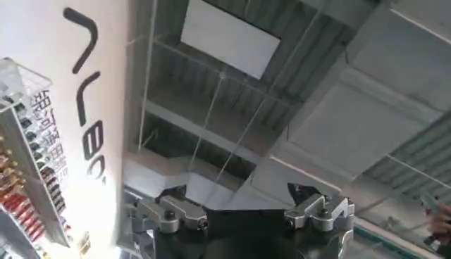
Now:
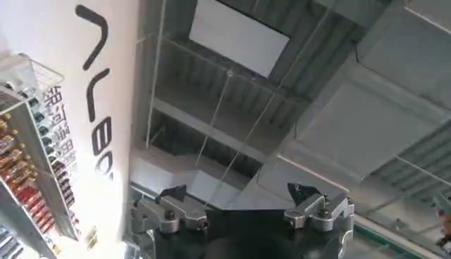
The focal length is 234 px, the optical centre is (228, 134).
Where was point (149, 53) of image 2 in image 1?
[140, 55]
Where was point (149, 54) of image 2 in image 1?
[140, 57]
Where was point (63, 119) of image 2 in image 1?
[52, 123]
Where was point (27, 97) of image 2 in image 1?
[13, 102]
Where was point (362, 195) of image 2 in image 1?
[355, 194]
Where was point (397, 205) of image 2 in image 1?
[388, 203]
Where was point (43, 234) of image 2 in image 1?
[32, 242]
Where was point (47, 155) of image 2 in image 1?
[35, 161]
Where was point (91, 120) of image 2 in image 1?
[82, 124]
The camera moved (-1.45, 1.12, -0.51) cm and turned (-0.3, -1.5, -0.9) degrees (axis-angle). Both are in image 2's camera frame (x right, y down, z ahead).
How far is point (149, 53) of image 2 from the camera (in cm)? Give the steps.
In image 1: (140, 55)
Lens distortion: small
Corrected for the turn = (140, 55) rotated by (0.3, 1.5, 0.9) degrees = (148, 53)
Shift in x = 148 - 149 = -1 px, too small to triangulate
Depth by eye ≈ 352.7 cm
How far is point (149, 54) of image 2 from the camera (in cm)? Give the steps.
In image 1: (140, 57)
Lens distortion: small
Corrected for the turn = (140, 57) rotated by (0.3, 1.5, 0.9) degrees = (148, 55)
Shift in x = 148 - 149 = -1 px, too small to triangulate
Depth by eye ≈ 351.6 cm
